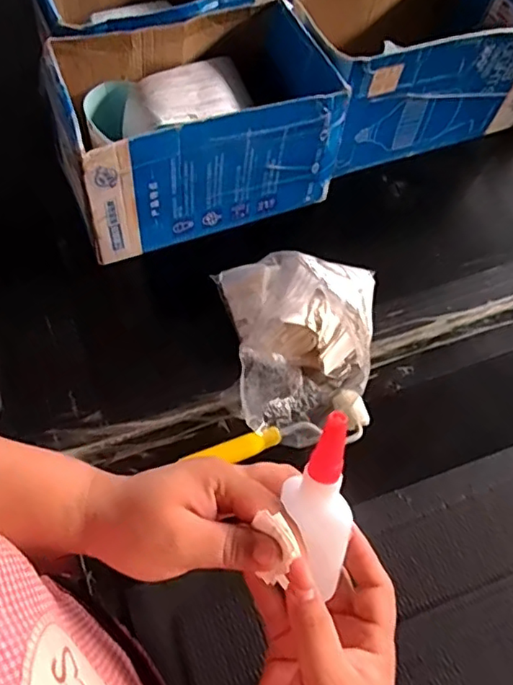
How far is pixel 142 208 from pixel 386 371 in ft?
0.955

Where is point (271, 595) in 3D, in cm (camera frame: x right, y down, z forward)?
(0.9, 16.2, 37.3)

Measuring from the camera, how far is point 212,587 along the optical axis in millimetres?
458

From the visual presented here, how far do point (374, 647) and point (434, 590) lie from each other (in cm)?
16.1

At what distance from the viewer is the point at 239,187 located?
0.596m

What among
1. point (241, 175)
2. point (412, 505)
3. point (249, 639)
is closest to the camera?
point (249, 639)

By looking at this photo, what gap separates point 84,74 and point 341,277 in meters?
0.333

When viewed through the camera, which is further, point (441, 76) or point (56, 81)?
point (441, 76)

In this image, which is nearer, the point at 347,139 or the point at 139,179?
the point at 139,179

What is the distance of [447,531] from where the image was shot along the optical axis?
50.3 cm

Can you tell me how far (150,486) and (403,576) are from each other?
263 mm

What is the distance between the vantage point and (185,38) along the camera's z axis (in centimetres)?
59.4

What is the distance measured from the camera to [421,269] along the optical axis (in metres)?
0.639

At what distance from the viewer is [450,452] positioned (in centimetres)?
56.4

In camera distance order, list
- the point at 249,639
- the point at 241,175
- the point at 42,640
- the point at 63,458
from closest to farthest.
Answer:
the point at 42,640
the point at 63,458
the point at 249,639
the point at 241,175

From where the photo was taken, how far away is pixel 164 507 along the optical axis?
0.317 meters

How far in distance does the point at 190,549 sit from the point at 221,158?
37.4cm

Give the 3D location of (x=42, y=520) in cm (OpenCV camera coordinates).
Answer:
(-12.1, 10.0, 31.9)

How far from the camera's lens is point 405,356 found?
58.5 centimetres

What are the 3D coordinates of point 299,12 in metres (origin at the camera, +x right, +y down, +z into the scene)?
(0.045, -0.349, 0.601)

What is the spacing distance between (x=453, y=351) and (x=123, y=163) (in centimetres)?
37.1

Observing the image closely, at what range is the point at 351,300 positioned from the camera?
0.556 metres

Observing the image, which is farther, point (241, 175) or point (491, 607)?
point (241, 175)
